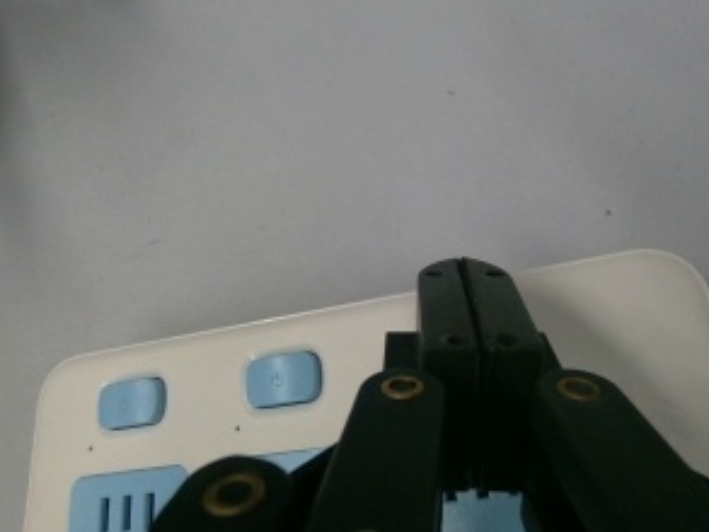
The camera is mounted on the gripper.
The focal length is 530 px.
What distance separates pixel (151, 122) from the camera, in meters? Around 0.207 m.
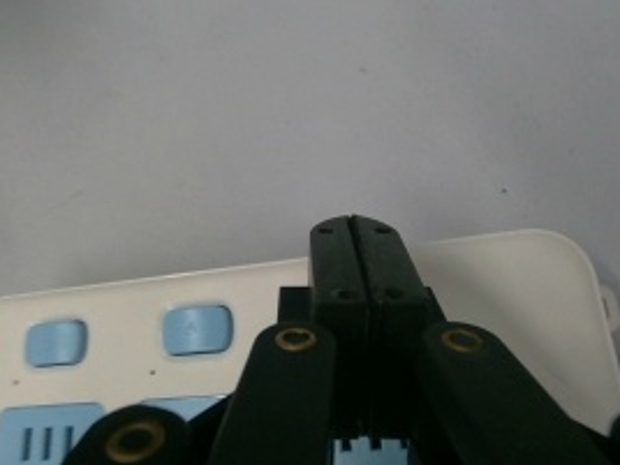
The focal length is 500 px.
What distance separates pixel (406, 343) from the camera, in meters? Around 0.075 m.
